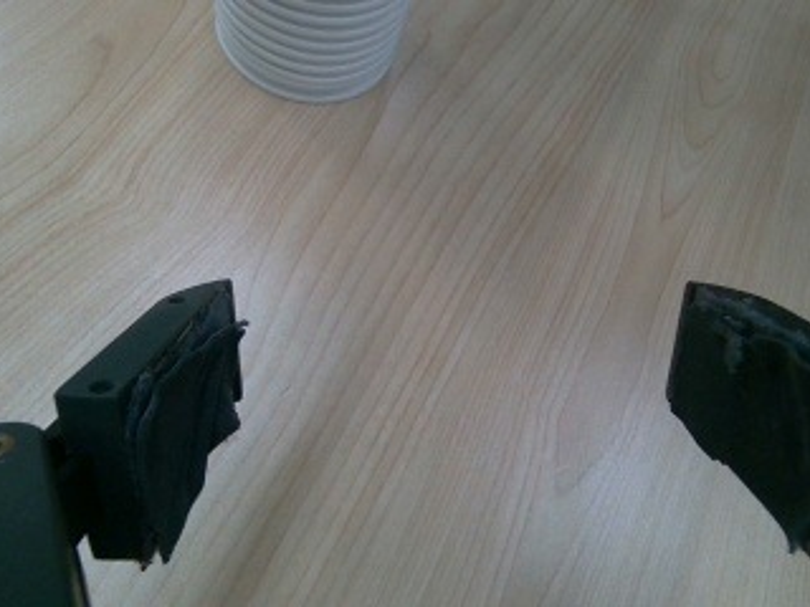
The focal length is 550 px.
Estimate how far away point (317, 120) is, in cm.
21.2
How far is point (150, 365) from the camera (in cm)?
6.5
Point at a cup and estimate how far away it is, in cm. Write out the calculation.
Position in the image: (312, 46)
Opposite edges: (226, 51), (396, 51)
Size in pixels = 396 − 226 = 170 px
Actual size ≈ 6.4 cm
Distance from the camera = focal length × actual size ÷ size in pixels = 550 × 6.4 ÷ 170 = 20.7 cm
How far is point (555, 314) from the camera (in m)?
0.205
